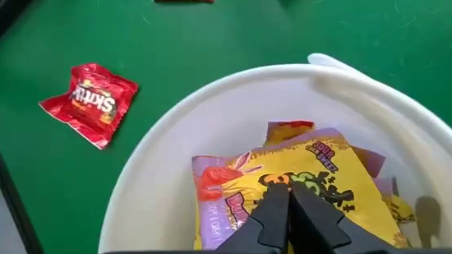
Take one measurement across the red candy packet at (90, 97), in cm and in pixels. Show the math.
True span ~ 6.5 cm
Edge pixels: (71, 126), (108, 72)
Span in the image = sqrt((108 - 71)**2 + (126 - 72)**2) = 65 px
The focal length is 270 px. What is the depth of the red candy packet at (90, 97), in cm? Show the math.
Depth = focal length * true span / span in the image = 270 * 6.5 / 65 = 27.0 cm
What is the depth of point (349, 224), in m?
0.069
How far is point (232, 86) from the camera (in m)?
0.102
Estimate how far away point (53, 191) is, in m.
0.274
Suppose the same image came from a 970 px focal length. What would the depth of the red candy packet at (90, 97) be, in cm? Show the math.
Depth = focal length * true span / span in the image = 970 * 6.5 / 65 = 97.0 cm
